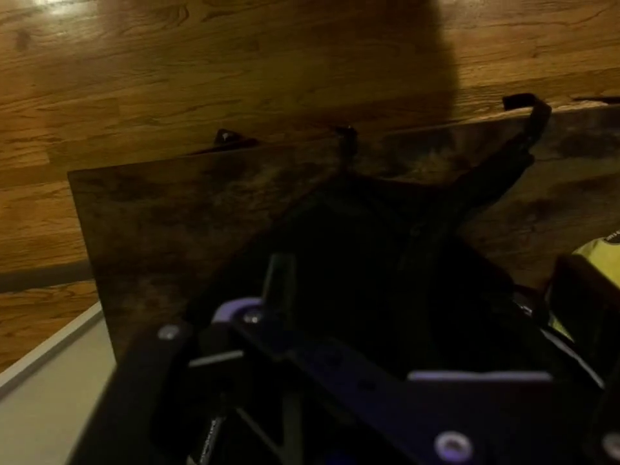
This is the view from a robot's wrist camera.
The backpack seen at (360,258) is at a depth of 20.1in.
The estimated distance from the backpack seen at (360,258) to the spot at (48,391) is 28.2in.
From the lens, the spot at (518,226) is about 21.3in away.
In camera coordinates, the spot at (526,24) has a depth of 47.5in.
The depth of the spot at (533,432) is 3.1in.
